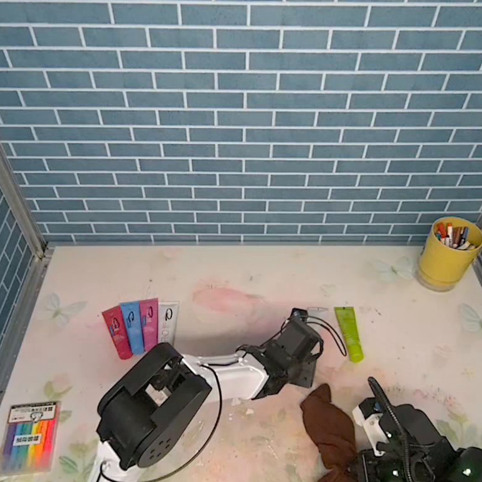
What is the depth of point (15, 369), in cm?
100.2
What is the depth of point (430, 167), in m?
1.085
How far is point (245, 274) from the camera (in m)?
1.166
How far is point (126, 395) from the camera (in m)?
0.564
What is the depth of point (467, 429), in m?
0.915
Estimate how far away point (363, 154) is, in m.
1.058
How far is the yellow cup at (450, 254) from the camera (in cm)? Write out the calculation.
Physical size ~ 18.6 cm
Edge pixels: (437, 292), (462, 217)
Size in pixels = sqrt((462 - 437)**2 + (292 - 217)**2) = 79 px
Focal length ~ 460 px
Depth = focal length * physical size / size in pixels = 460 * 18.6 / 79 = 108.3 cm
